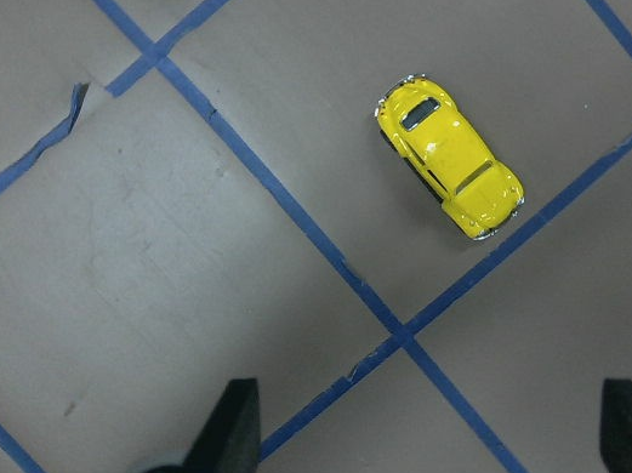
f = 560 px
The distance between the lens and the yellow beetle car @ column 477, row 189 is 345 mm.
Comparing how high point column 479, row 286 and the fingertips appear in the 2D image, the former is higher.
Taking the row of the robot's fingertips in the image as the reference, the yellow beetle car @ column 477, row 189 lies above it.
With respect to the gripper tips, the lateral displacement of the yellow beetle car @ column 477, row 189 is 46 mm to the right.
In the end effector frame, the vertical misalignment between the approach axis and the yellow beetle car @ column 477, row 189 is 39 mm up.
